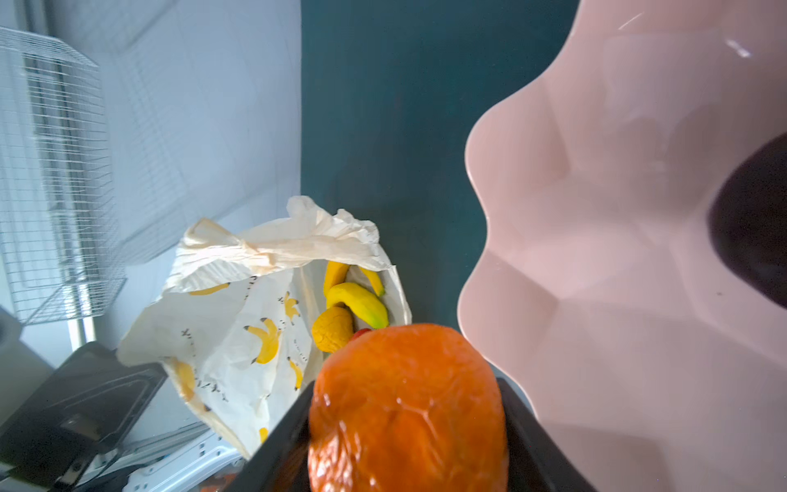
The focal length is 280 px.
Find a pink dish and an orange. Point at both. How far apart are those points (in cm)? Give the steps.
Pink dish: pixel (640, 345), depth ≈ 12.7 cm
Orange: pixel (408, 417), depth ≈ 6.7 cm
Gap across the image ≈ 11.0 cm
Depth gap = 12.7 − 6.7 = 6.0 cm
Straight-line distance = √(gap across the image² + depth gap²) = √(11.0² + 6.0²) = 12.5 cm
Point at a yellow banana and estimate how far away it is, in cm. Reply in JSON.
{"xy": [348, 292], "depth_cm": 39.9}
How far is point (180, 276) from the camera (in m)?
0.228
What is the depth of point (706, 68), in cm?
11.3
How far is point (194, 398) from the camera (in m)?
0.249
